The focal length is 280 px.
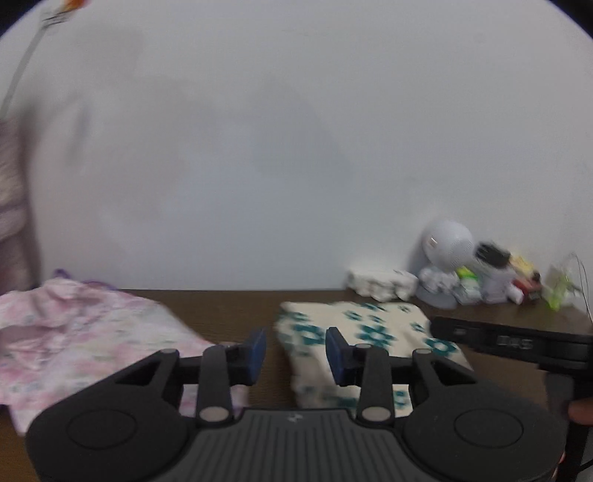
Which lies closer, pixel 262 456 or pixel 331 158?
pixel 262 456

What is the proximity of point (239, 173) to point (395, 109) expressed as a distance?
231 millimetres

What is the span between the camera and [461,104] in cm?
33.2

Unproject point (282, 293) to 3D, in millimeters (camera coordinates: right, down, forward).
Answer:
(-19, 32, 364)

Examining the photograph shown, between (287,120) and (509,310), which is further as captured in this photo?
(509,310)

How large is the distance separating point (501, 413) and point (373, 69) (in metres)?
0.391

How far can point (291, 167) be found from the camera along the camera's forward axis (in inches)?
12.93

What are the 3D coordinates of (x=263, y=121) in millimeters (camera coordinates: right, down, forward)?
(-39, -177, 295)

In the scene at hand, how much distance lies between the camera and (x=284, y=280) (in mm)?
392

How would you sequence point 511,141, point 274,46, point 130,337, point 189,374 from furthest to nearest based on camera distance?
point 511,141 > point 274,46 > point 130,337 > point 189,374

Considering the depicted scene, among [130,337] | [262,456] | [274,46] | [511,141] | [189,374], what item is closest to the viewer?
[262,456]

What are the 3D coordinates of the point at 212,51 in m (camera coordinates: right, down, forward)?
(-0.099, -0.257, 0.239)

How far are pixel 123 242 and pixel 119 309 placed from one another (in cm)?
15.8

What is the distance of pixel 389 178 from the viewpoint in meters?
0.364

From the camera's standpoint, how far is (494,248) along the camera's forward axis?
1.433ft

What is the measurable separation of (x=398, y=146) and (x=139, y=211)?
361 mm

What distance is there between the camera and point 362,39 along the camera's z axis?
0.869ft

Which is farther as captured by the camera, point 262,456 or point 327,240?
point 327,240

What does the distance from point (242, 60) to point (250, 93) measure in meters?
0.046

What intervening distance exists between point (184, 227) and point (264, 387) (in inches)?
8.74

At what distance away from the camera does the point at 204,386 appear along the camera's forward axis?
72mm

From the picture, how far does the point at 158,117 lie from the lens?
26.0cm

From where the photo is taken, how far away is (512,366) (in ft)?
0.857
